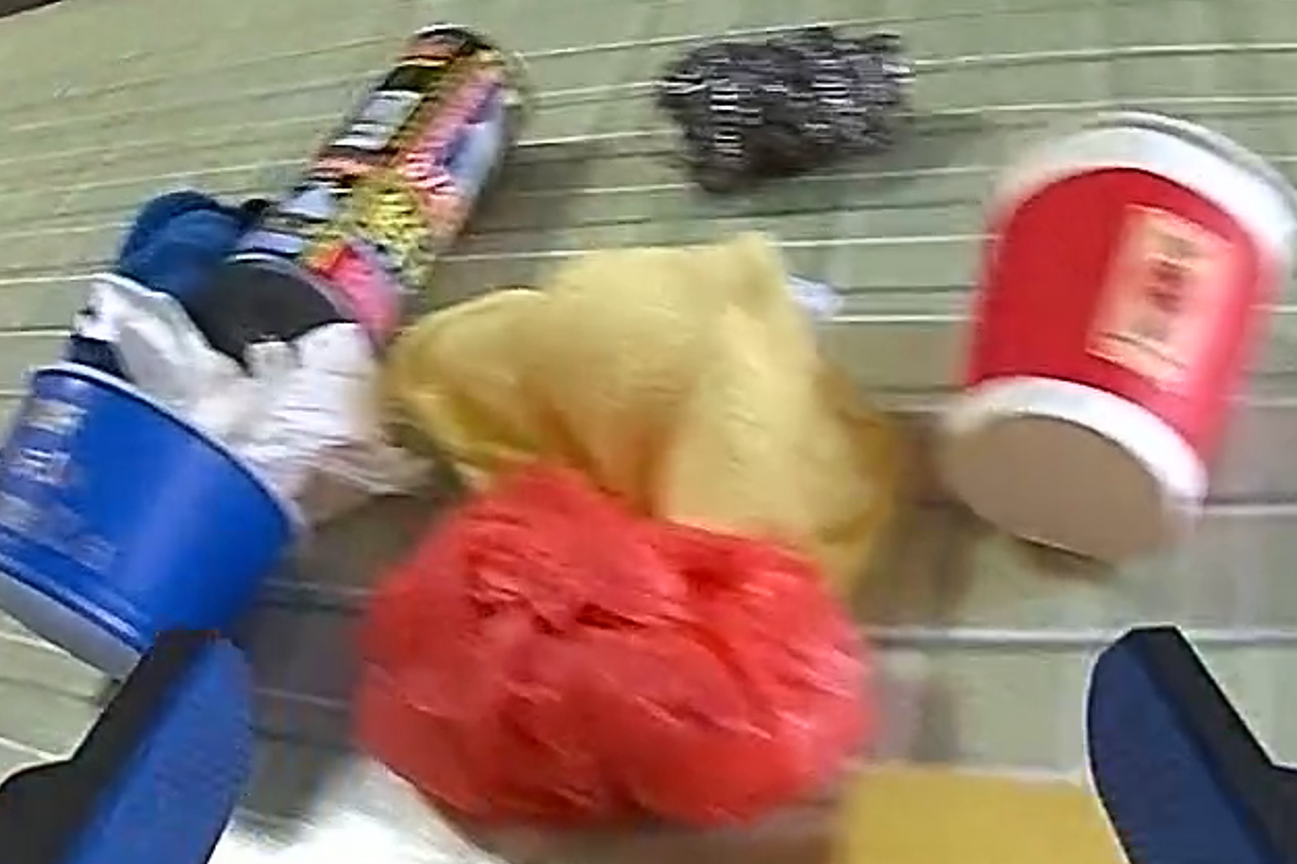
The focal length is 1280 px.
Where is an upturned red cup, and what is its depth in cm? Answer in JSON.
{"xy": [1128, 324], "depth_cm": 24.7}
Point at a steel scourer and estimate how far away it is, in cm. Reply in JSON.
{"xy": [784, 98], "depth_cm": 39.0}
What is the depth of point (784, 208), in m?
0.398
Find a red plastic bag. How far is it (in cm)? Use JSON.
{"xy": [612, 653], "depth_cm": 23.2}
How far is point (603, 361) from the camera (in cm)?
28.7
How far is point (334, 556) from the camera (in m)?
0.328
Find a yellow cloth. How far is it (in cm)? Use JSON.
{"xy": [651, 384], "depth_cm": 28.0}
